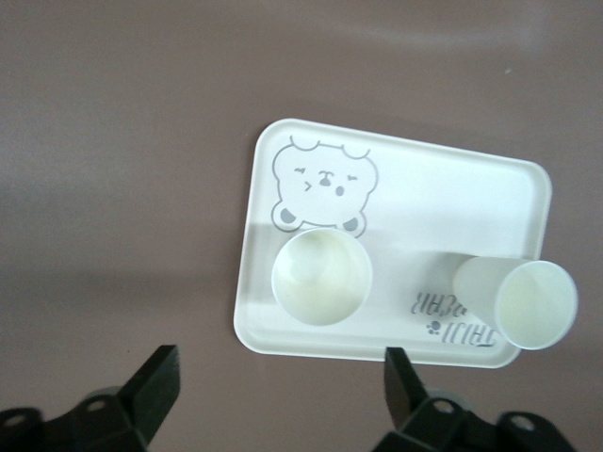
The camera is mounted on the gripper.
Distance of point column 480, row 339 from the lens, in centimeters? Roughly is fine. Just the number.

39

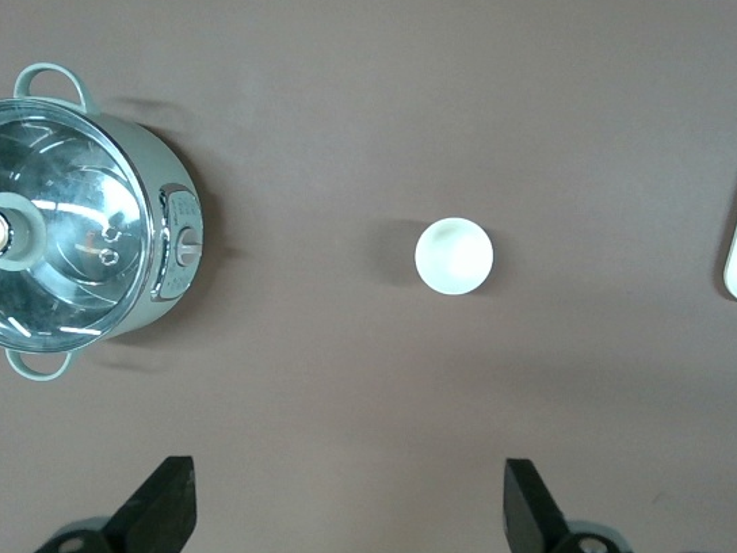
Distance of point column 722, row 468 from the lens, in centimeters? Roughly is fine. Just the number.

61

